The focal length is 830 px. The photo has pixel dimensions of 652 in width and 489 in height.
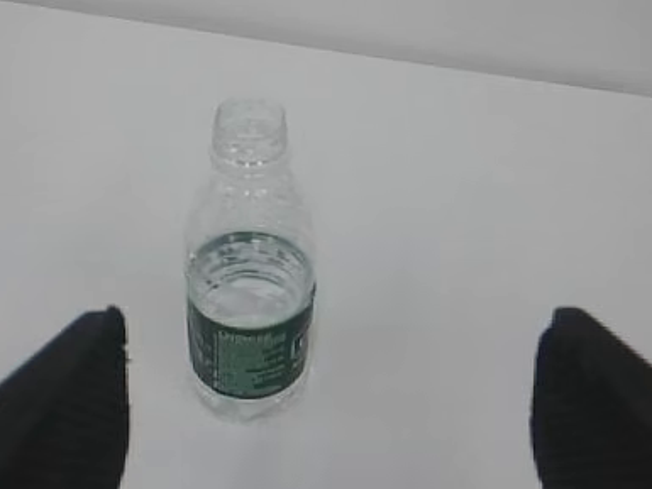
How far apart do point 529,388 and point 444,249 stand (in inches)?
4.05

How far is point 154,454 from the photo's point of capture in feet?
1.367

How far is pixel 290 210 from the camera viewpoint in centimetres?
36.4

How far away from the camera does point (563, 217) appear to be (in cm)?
54.6

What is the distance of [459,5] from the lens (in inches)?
24.50

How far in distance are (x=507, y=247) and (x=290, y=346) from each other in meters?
0.192

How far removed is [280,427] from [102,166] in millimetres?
218

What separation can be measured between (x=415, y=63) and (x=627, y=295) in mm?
258

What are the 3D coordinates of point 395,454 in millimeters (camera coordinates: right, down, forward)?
(35, 104, 426)

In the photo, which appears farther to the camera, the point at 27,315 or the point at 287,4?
the point at 287,4

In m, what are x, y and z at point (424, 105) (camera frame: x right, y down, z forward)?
(0.073, -0.103, 0.611)

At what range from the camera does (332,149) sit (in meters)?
0.571

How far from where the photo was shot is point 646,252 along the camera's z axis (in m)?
0.531

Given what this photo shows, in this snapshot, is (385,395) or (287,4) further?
(287,4)

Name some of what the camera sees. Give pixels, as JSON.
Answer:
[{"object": "Nongfu Spring water bottle", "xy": [251, 264]}]

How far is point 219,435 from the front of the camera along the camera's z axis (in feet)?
1.396

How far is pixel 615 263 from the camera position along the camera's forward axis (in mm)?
522
